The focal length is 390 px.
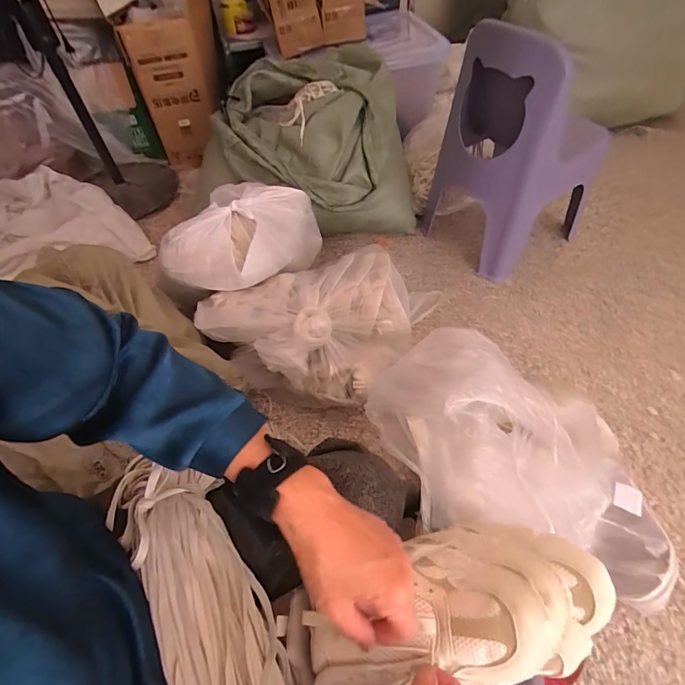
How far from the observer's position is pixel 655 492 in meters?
0.812

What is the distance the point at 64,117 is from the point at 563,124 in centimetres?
170.3

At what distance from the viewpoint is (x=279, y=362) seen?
0.800 metres

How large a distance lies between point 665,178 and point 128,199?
6.380ft

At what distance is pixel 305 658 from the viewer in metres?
0.352

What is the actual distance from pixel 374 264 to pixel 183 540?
689 millimetres

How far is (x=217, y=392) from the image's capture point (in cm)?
31.1

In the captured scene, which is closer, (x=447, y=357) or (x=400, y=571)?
(x=400, y=571)

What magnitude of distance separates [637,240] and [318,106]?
1047 mm

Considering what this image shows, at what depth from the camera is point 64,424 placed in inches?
11.84

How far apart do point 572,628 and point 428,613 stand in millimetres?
126

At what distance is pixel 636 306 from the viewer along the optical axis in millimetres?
1084

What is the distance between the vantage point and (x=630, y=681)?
25.03 inches

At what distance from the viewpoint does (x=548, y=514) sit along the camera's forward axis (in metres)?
0.517

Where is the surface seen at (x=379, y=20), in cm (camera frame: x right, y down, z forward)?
(12.1, -105.8, 131.7)

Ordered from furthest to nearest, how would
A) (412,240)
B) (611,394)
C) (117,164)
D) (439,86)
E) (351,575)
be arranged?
(117,164), (439,86), (412,240), (611,394), (351,575)

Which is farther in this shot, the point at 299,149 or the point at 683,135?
the point at 683,135

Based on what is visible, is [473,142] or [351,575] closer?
[351,575]

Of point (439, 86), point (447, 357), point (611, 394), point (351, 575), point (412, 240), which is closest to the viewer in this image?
point (351, 575)

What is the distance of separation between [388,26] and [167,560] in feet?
5.077

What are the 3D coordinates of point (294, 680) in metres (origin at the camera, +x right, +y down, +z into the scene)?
(-0.043, 0.300, 0.346)

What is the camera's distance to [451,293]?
115.0cm

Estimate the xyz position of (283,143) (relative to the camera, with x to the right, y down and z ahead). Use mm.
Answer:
(-172, -572, 1148)
